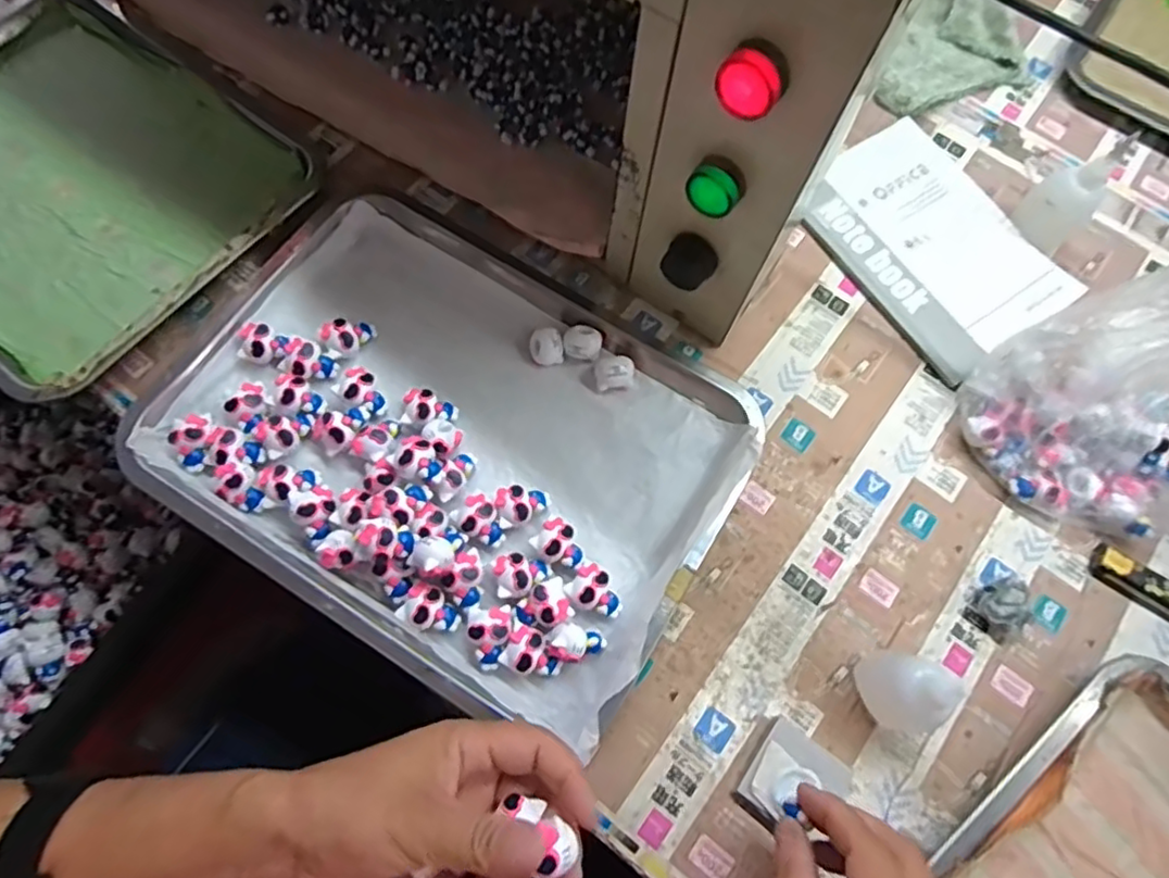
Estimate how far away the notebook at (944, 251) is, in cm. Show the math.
Edge pixels: (845, 150), (1017, 332)
Real size ≈ 19.3 cm
Apparent size = √((1017 - 845)² + (332 - 150)²) = 250 px
Focal length ≈ 680 px
Distance = focal length × real size / apparent size = 680 × 19.3 / 250 = 52.5 cm
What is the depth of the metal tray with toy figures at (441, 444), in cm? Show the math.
Edge pixels: (153, 398), (639, 670)
Real size ≈ 35.9 cm
Apparent size = √((639 - 153)² + (670 - 398)²) = 557 px
Distance = focal length × real size / apparent size = 680 × 35.9 / 557 = 43.8 cm
